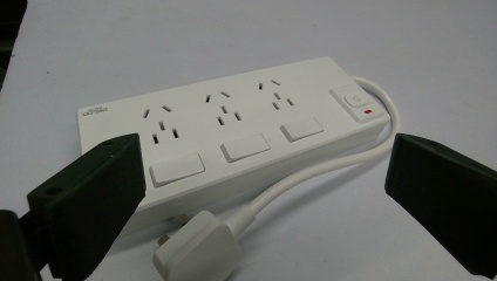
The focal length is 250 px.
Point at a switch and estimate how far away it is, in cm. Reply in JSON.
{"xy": [171, 170], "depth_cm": 14.7}
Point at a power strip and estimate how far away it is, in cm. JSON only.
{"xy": [235, 130], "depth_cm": 17.1}
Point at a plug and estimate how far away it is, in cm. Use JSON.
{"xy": [199, 254], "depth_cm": 11.4}
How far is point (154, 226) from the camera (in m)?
0.152
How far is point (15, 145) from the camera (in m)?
0.174
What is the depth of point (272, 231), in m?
0.158
